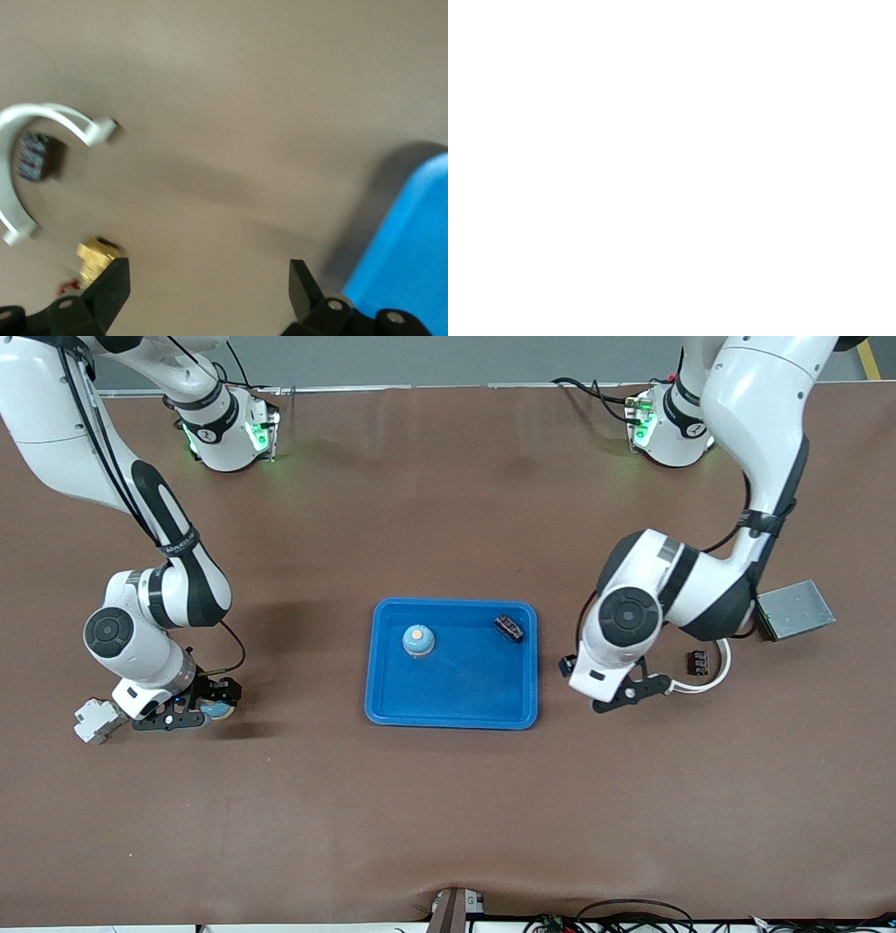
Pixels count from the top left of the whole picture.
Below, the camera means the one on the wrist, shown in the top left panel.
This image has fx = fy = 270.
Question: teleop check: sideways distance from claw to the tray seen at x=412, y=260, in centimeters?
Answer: right 17.6

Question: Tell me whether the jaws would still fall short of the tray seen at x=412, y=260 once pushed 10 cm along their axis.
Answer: No

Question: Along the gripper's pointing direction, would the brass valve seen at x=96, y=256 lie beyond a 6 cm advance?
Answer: Yes

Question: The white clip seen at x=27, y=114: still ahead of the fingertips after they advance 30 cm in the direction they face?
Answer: No

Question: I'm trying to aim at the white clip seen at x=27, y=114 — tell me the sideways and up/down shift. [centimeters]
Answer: left 19.3, then up 11.0

